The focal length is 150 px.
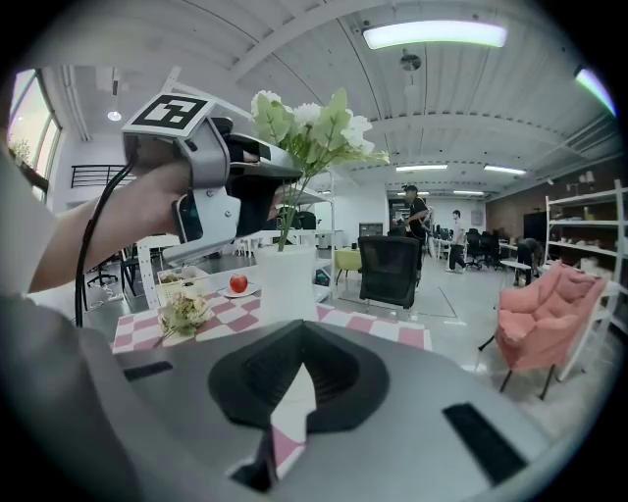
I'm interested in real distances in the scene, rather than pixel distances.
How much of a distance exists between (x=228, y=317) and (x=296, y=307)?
1.245 feet

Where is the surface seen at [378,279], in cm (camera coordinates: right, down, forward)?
(63.2, 26.7, 121.4)

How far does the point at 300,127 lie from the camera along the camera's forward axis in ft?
0.519

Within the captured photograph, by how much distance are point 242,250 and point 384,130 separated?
4628mm

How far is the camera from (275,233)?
1096 mm

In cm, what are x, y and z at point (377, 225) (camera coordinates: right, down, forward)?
(246.2, -85.8, 481.8)

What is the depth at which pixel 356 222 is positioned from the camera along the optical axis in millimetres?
5084

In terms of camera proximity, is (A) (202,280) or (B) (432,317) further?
(B) (432,317)

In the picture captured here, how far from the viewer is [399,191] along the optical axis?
476.3cm

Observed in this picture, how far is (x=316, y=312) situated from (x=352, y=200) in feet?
17.854

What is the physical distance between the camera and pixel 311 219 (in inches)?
74.15

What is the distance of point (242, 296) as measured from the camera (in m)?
0.573

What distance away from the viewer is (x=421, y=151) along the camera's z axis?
2.522 meters

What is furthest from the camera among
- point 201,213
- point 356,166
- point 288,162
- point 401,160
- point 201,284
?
point 356,166

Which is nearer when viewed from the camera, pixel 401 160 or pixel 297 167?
pixel 297 167

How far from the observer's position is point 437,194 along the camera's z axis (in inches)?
173.70

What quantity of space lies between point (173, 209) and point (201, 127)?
0.227ft

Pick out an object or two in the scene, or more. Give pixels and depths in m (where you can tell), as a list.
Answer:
- white flowers (313,122)
- checked desk (383,331): 0.332 m
- white vase (287,284): 0.162 m
